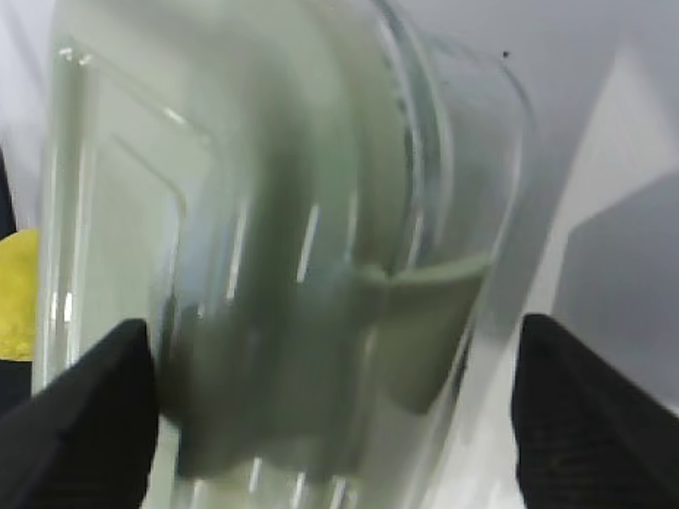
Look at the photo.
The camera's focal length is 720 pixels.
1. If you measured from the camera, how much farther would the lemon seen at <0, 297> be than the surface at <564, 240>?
14.0 centimeters.
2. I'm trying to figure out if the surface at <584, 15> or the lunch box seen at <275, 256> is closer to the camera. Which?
The lunch box seen at <275, 256>.
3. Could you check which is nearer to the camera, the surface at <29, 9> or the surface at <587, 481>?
The surface at <587, 481>.
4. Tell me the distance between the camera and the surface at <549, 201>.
12.7 centimeters.
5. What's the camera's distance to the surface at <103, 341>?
10.7 centimeters.
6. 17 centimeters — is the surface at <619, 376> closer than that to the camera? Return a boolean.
True
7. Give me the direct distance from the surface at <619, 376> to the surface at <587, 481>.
1.5 centimeters.
